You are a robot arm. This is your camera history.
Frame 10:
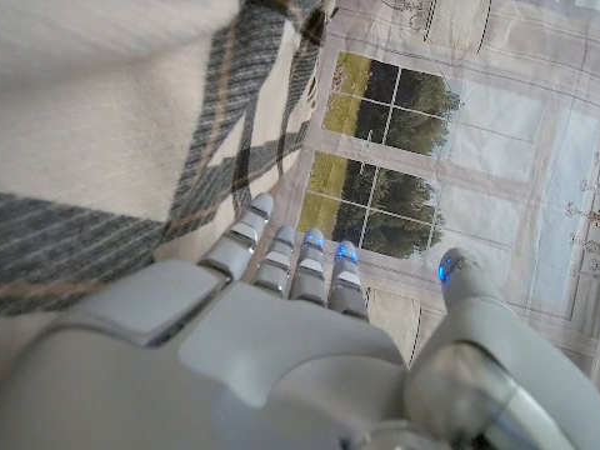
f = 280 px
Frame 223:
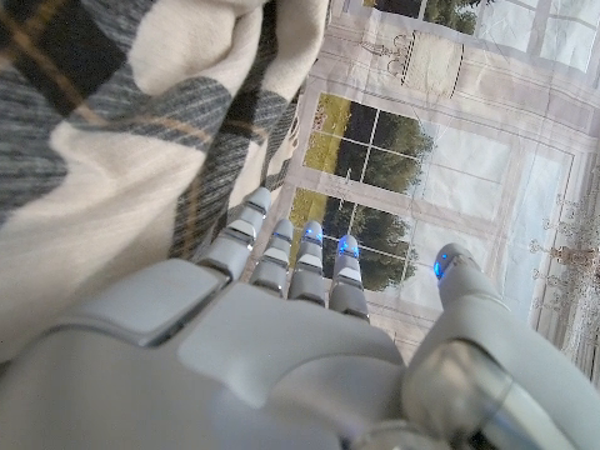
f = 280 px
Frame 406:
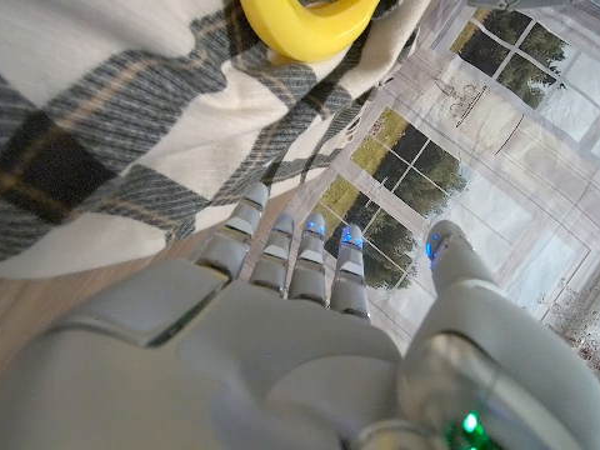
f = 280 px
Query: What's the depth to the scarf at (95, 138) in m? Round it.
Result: 0.15 meters
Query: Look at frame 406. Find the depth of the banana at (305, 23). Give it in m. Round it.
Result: 0.21 meters
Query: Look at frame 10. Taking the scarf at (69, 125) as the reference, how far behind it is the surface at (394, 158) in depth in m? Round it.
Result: 0.41 meters
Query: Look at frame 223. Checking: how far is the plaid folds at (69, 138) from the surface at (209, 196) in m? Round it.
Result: 0.07 meters
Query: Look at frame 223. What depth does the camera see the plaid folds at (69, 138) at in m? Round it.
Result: 0.13 meters
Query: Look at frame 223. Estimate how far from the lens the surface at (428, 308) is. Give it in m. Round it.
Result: 0.54 meters
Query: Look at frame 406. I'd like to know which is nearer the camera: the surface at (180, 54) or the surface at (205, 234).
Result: the surface at (180, 54)
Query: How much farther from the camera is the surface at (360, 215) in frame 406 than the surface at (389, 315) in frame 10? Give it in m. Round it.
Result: 0.13 meters
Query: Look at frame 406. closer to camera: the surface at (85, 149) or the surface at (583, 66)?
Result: the surface at (85, 149)
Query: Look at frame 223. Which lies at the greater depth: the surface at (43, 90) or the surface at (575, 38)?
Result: the surface at (575, 38)
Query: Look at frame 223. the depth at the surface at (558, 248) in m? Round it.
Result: 0.52 meters
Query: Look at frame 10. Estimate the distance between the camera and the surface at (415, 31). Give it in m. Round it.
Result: 0.54 meters
